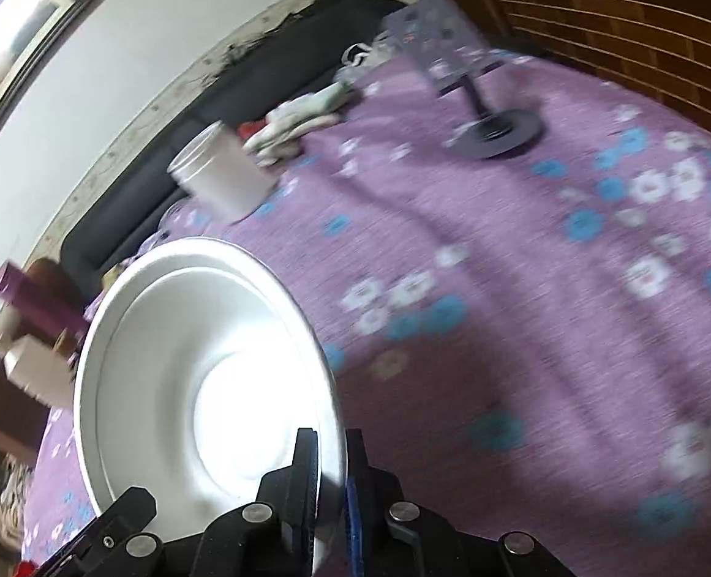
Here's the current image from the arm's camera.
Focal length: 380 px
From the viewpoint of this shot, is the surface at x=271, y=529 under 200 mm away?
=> yes
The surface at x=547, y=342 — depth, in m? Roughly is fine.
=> 0.16
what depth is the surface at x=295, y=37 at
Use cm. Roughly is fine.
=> 118
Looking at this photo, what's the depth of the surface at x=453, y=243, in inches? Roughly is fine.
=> 9
